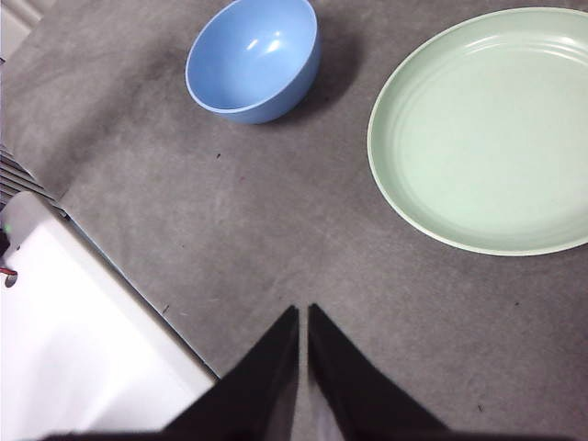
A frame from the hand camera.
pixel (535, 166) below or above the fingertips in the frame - above
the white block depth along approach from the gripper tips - 23.2 centimetres
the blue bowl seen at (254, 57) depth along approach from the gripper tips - 37.6 centimetres
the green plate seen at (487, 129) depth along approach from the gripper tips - 22.8 centimetres
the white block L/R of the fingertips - left
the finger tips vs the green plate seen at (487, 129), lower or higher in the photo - lower
